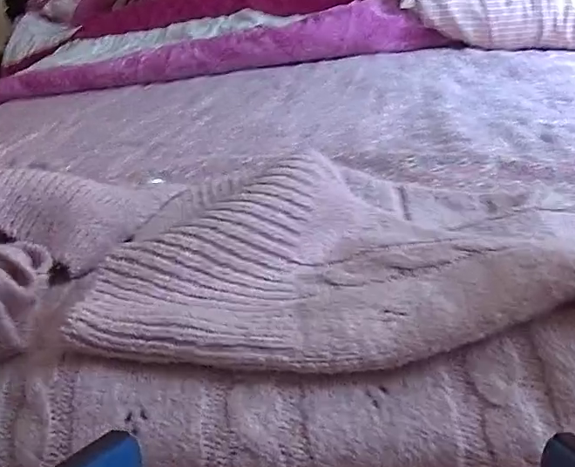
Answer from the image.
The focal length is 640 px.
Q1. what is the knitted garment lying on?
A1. a bed

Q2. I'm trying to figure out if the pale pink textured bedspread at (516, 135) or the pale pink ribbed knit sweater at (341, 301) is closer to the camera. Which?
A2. the pale pink ribbed knit sweater

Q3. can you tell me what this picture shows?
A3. a pale pink knitted garment with a ribbed edge is spread out on a bed, with brightly coloured bedding behind it and blue gripper tips at the bottom corners.

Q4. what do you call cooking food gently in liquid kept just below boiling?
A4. simmering

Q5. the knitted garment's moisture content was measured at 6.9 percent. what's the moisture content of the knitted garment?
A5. 6.9 percent

